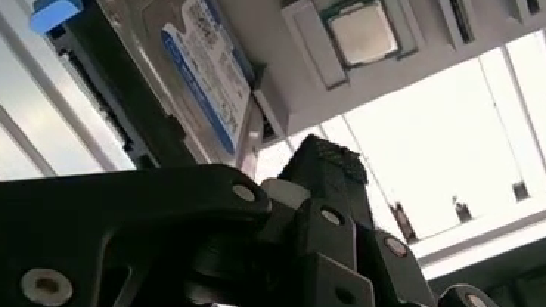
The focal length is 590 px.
(1) Width of the square metal-capped processor chip at column 360, row 28 greater than 2.6 in? Answer in JSON.
Solution: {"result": false}
(2) At what distance from the camera does the square metal-capped processor chip at column 360, row 28 appear (inches)? Roughly is fine. Answer in JSON.
Solution: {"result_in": 13}
